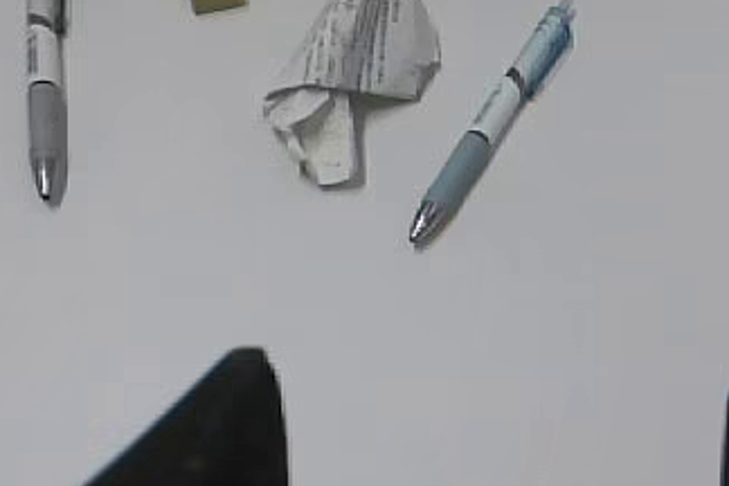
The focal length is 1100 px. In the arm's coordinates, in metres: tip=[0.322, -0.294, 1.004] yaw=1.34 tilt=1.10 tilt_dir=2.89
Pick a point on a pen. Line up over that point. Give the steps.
Pen: pixel (552, 37)
Going straight down, the gripper lands: below the image
Offset right in the image ~ 0.033 m
Offset up in the image ~ 0.287 m
Image right, in the arm's axes = (cos(yaw), sin(yaw)) = (cos(1.34), sin(1.34)) = (0.229, 0.973)
Image up, in the arm's axes = (-sin(yaw), cos(yaw)) = (-0.973, 0.229)
Move = offset right * image right + offset up * image up = 0.033 * (0.229, 0.973) + 0.287 * (-0.973, 0.229) = (-0.272, 0.098) m
New position = tip + move = (0.322, -0.294) + (-0.272, 0.098) = (0.050, -0.196) m
Distance to move = sqrt((-0.272)**2 + 0.098**2) = 0.289 m
Already lined up (within 0.02 m)? 0.289 >= 0.02, so no
